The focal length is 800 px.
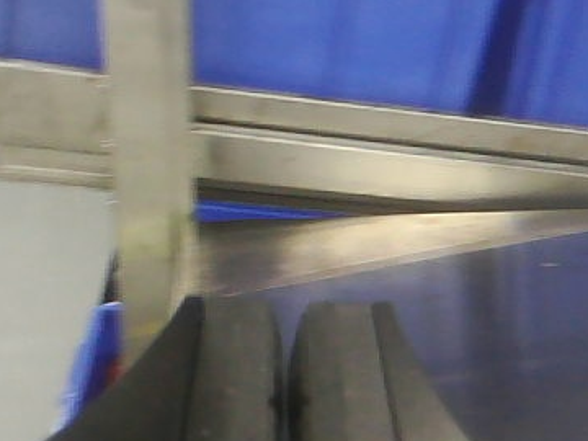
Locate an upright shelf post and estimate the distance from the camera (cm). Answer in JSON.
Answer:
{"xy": [144, 56], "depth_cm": 59.7}

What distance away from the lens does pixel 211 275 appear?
0.551m

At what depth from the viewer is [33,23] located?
0.666 m

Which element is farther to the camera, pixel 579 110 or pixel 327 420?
pixel 579 110

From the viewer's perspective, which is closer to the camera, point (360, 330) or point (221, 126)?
point (360, 330)

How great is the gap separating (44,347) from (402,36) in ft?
4.280

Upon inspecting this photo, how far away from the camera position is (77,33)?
0.666 meters

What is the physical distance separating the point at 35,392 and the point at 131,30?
3.995 feet

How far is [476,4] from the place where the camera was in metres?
0.701

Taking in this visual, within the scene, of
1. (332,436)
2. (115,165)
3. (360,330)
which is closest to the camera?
(332,436)

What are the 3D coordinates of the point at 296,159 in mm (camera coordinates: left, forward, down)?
(-2, 656, -50)

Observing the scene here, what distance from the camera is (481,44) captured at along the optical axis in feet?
2.348

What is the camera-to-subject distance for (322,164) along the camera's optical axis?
0.661 metres

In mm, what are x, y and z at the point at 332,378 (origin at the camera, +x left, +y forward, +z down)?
(-4, 97, 19)

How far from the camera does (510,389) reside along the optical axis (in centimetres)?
40.5

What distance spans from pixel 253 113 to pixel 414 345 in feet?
0.963

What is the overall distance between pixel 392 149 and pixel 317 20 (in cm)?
13.0

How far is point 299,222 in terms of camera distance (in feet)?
2.120
